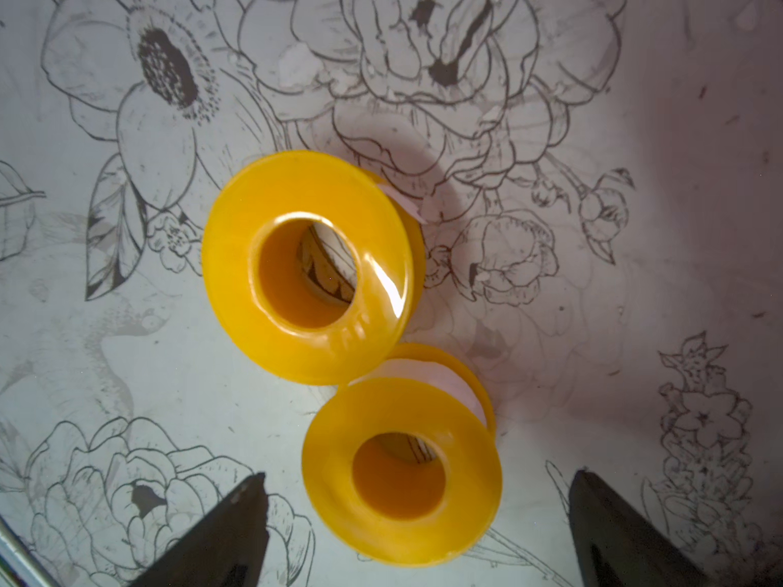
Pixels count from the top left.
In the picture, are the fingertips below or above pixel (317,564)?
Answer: above
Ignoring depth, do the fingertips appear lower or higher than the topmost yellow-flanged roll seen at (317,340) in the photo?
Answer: lower
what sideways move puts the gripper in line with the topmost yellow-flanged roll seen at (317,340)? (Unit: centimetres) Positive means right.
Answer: -2.9
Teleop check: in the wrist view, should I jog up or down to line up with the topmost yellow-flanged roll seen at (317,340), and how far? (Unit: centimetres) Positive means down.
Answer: -3.6
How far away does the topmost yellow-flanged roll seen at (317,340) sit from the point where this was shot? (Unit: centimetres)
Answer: 9.5
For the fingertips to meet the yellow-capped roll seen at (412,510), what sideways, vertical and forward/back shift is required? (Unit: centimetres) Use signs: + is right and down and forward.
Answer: -0.3, +1.1, +0.3
